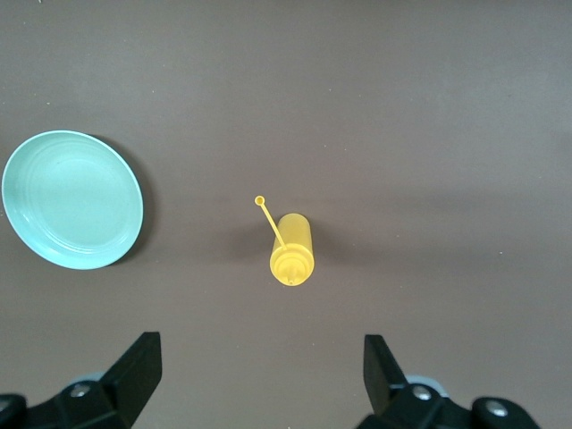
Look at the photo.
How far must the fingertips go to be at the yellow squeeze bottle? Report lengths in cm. 19.5
